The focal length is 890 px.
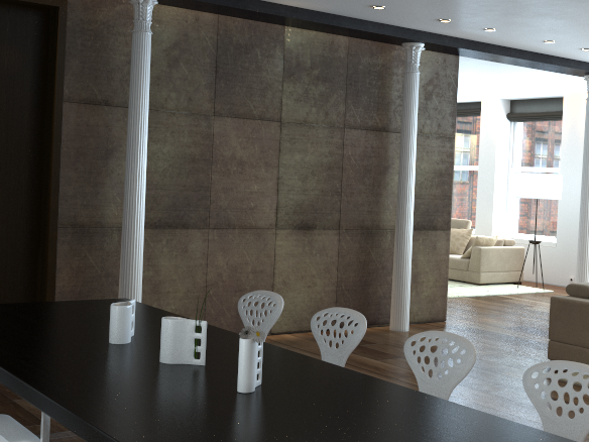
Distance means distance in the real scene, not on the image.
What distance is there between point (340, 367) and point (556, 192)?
32.7 ft

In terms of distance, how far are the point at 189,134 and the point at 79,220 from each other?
122cm

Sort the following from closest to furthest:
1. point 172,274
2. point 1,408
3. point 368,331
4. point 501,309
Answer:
1. point 1,408
2. point 172,274
3. point 368,331
4. point 501,309

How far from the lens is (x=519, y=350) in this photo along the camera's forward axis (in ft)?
26.9

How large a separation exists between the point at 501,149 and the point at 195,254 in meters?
8.49

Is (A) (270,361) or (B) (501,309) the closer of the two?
(A) (270,361)

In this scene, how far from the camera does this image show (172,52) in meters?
7.68

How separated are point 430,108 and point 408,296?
2015 millimetres

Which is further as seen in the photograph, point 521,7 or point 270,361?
point 521,7

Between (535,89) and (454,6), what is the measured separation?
20.5 feet

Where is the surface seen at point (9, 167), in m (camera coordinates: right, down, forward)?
(-2.26, -0.43, 7.19)

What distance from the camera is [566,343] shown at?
7441 mm

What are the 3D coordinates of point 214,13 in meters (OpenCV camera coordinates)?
(-0.70, -1.82, 7.83)

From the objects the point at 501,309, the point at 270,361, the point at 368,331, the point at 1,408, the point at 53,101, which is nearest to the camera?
the point at 270,361

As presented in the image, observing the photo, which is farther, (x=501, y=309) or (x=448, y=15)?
(x=501, y=309)

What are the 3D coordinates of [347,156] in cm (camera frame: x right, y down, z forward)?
(53, -64, 884)

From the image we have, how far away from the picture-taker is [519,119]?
48.7 ft

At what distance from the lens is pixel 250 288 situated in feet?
27.2

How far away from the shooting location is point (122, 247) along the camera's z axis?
7292 millimetres

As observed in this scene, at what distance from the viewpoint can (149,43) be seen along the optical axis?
725 cm

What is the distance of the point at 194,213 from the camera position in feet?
25.9

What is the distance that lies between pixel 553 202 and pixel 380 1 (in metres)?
7.94

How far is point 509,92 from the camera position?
45.5 ft
